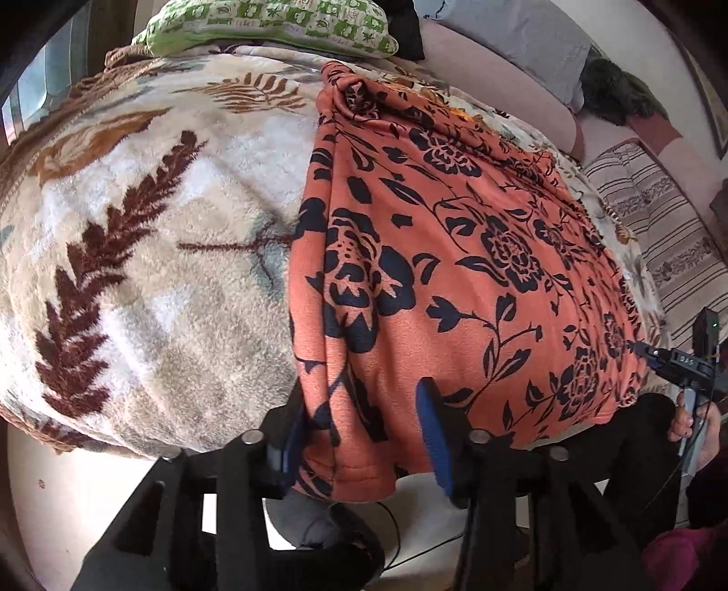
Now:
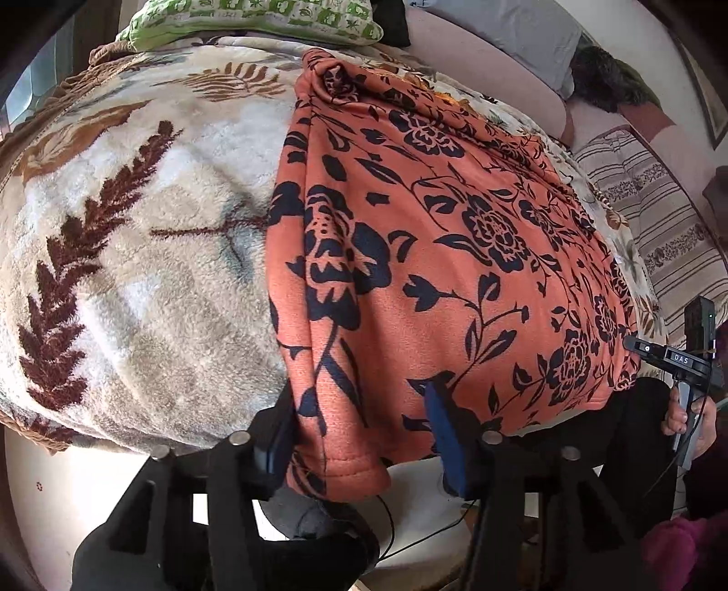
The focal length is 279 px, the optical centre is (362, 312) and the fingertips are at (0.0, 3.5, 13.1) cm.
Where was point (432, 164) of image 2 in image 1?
[451, 184]
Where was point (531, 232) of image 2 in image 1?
[544, 252]
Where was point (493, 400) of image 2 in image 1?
[507, 416]
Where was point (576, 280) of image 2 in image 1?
[587, 298]
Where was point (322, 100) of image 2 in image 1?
[344, 117]
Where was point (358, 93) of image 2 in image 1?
[379, 110]
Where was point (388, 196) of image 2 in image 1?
[412, 217]
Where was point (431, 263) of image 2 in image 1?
[453, 285]
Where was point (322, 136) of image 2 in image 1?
[346, 154]
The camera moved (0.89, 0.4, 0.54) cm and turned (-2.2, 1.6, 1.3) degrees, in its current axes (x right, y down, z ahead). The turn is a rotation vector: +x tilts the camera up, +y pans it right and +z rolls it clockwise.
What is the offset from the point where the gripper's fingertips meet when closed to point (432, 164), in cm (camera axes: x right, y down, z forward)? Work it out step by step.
Same point in image 1: (451, 184)
Lens distortion: too large to triangulate
Estimated depth: about 19.5 cm
Right of the camera: about 5.5 cm
Down from the camera: about -11.8 cm
From the fingertips = (right, down, depth) - fingertips = (5.5, -11.8, 19.5) - (0.0, 3.5, 13.1) = (5.5, -15.3, 6.4) cm
Between the fingers? no
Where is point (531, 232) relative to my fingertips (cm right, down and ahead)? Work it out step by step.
Same point in image 1: (544, 252)
Lens distortion: too large to triangulate
Estimated depth: about 20.7 cm
Right of the camera: about 14.9 cm
Down from the camera: about -7.1 cm
From the fingertips = (right, down, depth) - fingertips = (14.9, -7.1, 20.7) - (0.0, 3.5, 13.1) = (14.9, -10.6, 7.6) cm
Between the fingers? no
